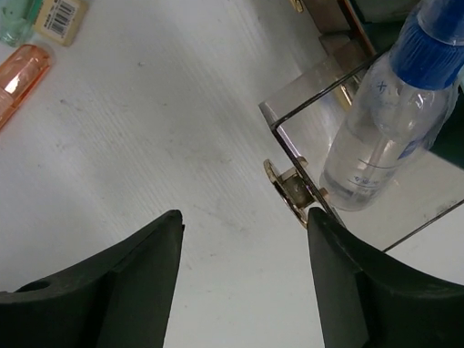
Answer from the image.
### am i left of the blue cap at pixel (454, 6)
yep

### how far till the fingertips are even with the blue cap at pixel (454, 6)
In centimetres, please. Number only.
1.1

